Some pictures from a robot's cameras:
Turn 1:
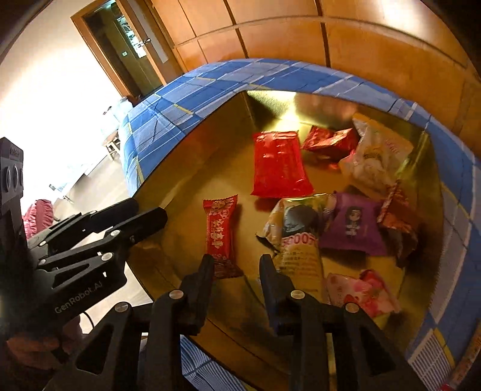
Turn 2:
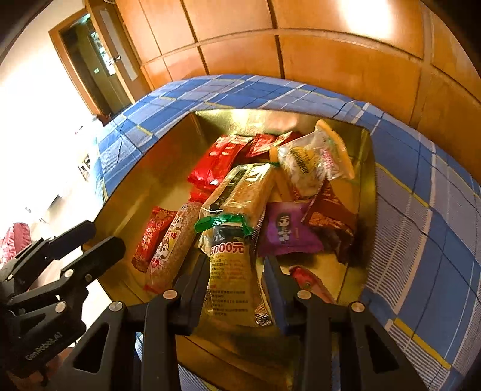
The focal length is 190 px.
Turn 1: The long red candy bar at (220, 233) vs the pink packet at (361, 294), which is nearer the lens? The pink packet.
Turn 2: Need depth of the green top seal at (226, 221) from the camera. 15.0 centimeters.
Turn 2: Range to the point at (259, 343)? 12.5 centimeters.
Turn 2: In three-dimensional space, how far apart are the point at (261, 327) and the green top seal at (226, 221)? 9.6 centimeters.
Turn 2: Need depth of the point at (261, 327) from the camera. 13.3 centimeters.
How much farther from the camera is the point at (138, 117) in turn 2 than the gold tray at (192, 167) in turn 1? 27.7 centimeters.
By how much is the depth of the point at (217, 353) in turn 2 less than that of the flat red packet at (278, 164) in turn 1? 5.7 centimeters.
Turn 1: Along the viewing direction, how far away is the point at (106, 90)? 156.0 centimeters.
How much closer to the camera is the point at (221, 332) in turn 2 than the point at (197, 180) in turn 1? 10.2 centimeters.
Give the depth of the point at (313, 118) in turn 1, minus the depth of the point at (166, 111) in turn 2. -23.4 centimeters.
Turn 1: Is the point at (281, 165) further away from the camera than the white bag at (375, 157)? Yes.
